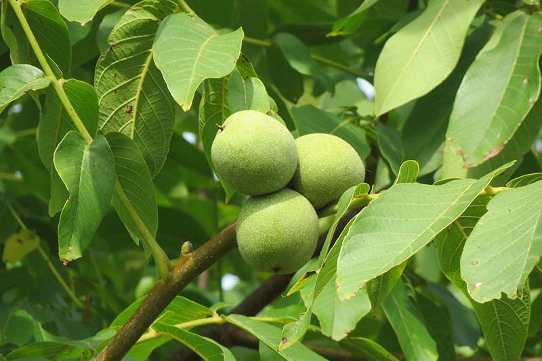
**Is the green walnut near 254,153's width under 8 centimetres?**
yes

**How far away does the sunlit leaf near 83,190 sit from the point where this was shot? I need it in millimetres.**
610

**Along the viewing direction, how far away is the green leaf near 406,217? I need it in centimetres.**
56.0

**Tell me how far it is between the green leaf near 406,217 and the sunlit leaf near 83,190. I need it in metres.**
0.178

